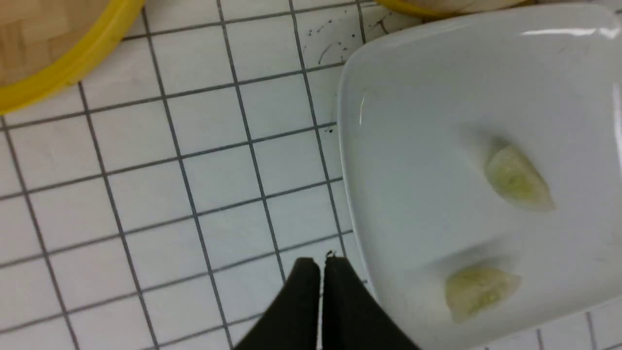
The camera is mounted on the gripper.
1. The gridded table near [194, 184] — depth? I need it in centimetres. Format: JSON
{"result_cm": 27.5}
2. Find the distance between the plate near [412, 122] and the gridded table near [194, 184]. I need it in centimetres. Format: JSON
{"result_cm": 15.2}
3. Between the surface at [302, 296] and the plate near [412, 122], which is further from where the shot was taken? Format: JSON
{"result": "plate near [412, 122]"}
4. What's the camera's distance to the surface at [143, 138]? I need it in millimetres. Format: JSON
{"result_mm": 266}
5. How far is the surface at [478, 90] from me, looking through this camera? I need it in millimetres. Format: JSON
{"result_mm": 312}
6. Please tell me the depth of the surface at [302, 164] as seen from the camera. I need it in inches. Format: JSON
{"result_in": 11.4}
